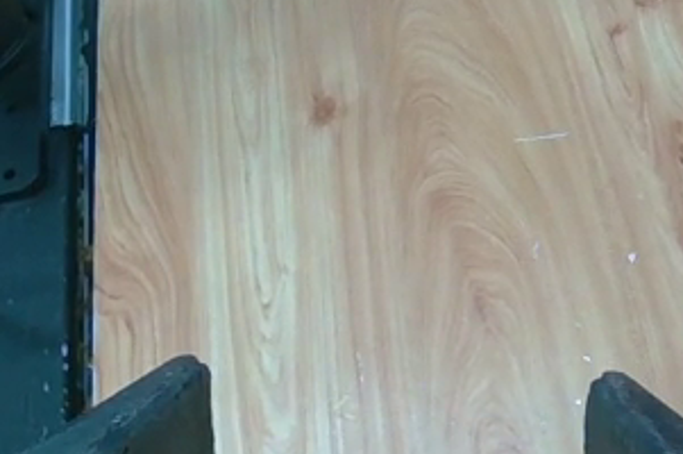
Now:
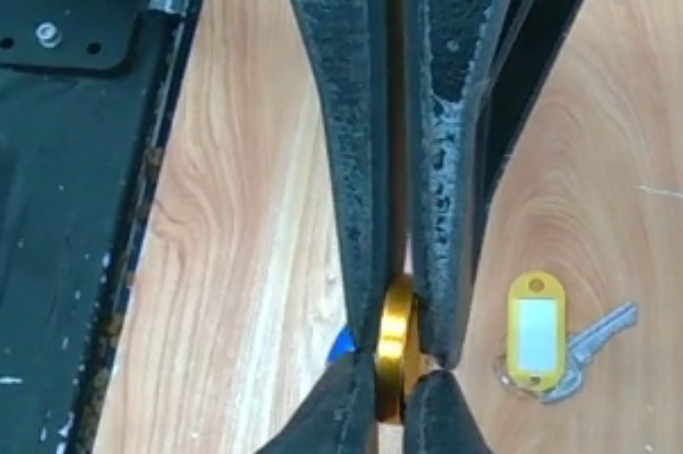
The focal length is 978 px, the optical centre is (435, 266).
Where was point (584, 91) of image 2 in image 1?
[446, 76]
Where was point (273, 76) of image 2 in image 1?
[172, 150]
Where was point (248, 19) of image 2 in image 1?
[138, 110]
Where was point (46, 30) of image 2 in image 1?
out of view
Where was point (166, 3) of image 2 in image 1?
[65, 119]
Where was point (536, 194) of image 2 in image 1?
[427, 175]
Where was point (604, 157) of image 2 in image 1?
[479, 125]
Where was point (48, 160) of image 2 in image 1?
out of view
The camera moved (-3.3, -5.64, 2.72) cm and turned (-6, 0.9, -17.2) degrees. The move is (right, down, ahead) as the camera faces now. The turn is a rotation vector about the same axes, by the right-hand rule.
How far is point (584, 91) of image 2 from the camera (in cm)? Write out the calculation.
Match in image 1: (446, 76)
Lens distortion: small
Without the rotation = (446, 76) rotated by (6, -0.9, 17.2) degrees = (504, -21)
Disparity in y = -21 - 91 = -112 px
Pixels from centre = -21 - 266 = -287 px
Depth = (focal length · move down - pixels from centre · move ahead) / disparity = (978 · (-5.64) - (-287) · 2.72) / (-112) = (-5515.92 - (-780.64)) / (-112) = -4735.28 / (-112) = 42.3 cm
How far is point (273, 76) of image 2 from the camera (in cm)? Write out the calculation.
Match in image 1: (172, 150)
Lens distortion: small
Without the rotation = (172, 150) rotated by (6, -0.9, 17.2) degrees = (213, -32)
Disparity in y = -32 - 76 = -108 px
Pixels from centre = -32 - 266 = -298 px
Depth = (focal length · move down - pixels from centre · move ahead) / disparity = (978 · (-5.64) - (-298) · 2.72) / (-108) = (-5515.92 - (-810.56)) / (-108) = -4705.36 / (-108) = 43.6 cm
